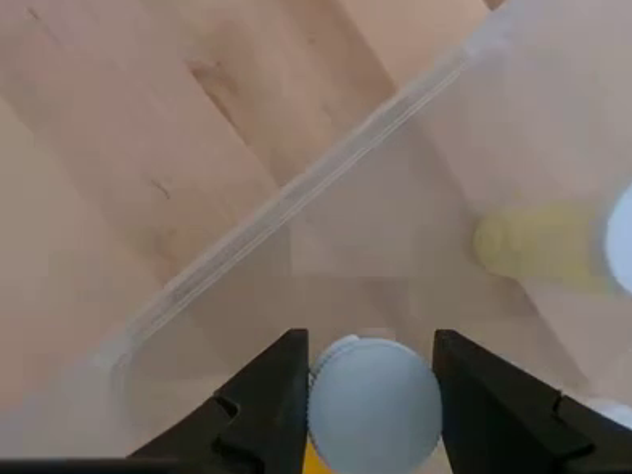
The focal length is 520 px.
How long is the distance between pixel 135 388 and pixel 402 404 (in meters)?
0.092

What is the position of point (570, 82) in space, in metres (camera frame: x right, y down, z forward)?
(0.089, -0.054, 0.181)

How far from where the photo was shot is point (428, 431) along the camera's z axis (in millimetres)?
96

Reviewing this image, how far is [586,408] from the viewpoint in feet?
0.226

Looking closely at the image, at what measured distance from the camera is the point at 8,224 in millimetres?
147

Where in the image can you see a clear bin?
(298,209)

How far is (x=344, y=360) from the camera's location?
9.7 cm

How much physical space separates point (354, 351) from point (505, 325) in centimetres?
10.0

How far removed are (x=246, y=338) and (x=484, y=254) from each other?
0.268 feet

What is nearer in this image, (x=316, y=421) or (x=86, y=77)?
(x=316, y=421)

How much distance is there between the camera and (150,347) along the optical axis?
0.510 ft

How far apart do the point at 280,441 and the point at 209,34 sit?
0.419 feet

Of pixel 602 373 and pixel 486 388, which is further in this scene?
pixel 602 373

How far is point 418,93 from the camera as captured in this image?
17.1cm

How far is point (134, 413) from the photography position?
0.155m

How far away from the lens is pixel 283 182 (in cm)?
16.3

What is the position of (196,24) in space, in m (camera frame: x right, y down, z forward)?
(-0.035, -0.063, 0.157)

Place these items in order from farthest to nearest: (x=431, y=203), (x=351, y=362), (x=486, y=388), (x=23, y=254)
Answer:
1. (x=431, y=203)
2. (x=23, y=254)
3. (x=351, y=362)
4. (x=486, y=388)
